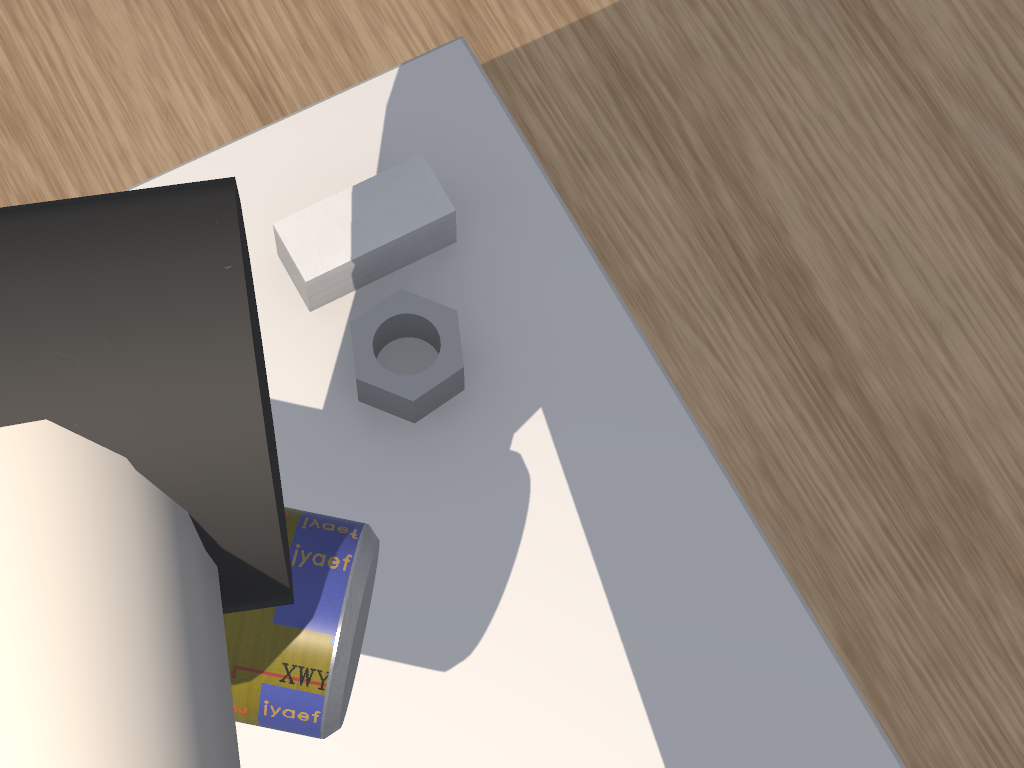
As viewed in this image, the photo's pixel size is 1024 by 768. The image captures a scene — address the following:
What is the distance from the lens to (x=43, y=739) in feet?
1.657

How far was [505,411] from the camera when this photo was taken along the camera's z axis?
103.2 cm

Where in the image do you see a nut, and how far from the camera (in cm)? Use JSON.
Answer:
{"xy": [404, 323], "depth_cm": 103.3}

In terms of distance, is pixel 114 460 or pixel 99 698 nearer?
pixel 99 698

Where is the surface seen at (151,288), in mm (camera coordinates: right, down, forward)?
(-70, -19, 558)

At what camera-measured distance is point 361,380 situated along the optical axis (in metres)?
1.015

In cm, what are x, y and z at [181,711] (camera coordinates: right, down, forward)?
(-6.0, 6.0, 52.2)

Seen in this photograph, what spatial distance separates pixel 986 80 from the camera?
1.964 m

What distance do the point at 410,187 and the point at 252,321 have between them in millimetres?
471

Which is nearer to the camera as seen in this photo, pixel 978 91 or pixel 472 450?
pixel 472 450

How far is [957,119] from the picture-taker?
195.1cm

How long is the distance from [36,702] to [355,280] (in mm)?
543

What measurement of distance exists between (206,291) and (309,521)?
30.3cm

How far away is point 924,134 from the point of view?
1947 mm

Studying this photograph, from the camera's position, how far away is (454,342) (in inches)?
40.19

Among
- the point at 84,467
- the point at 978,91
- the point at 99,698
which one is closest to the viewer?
the point at 99,698

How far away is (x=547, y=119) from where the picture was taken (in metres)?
1.950

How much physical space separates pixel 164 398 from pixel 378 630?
1.491ft
